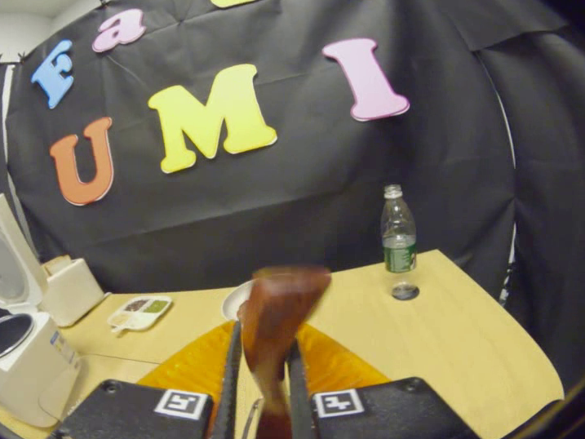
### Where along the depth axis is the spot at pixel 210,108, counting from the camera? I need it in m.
0.677 metres or so.

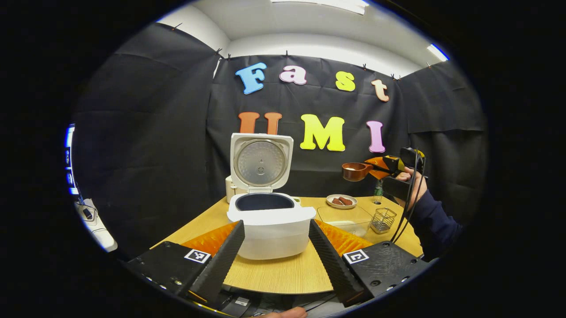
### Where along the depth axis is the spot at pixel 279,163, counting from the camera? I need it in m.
0.523 metres or so.

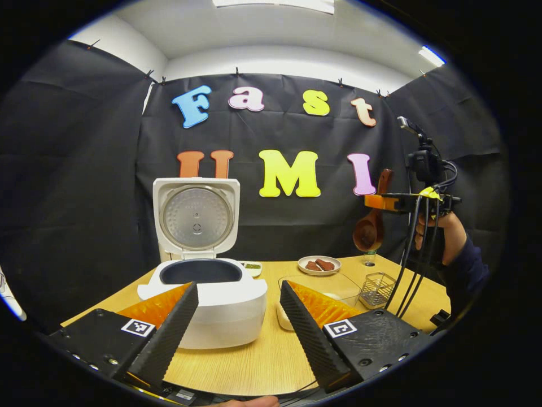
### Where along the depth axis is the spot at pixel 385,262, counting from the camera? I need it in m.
0.695 metres or so.

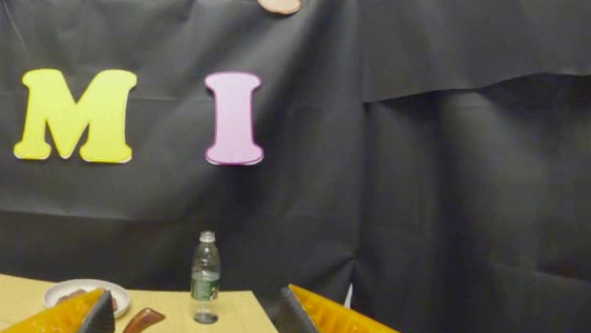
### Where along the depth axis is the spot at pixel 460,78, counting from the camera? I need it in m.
0.790 metres or so.

